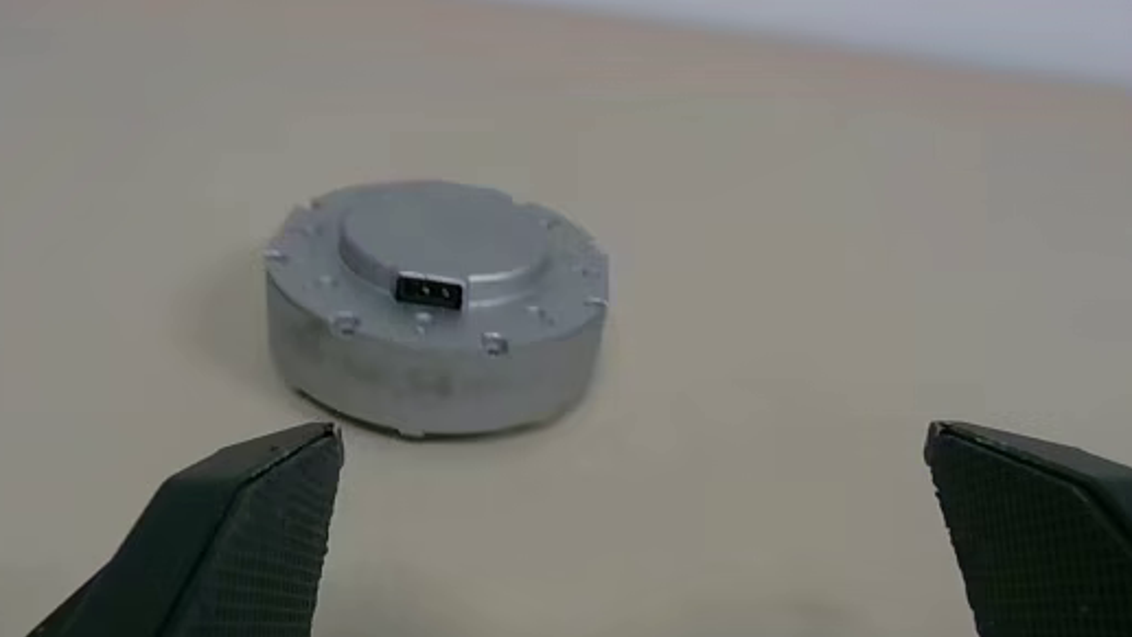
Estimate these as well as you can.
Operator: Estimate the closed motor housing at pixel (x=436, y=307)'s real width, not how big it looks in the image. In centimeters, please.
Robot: 7.8 cm
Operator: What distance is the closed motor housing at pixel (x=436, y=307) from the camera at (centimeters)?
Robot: 19.2 cm
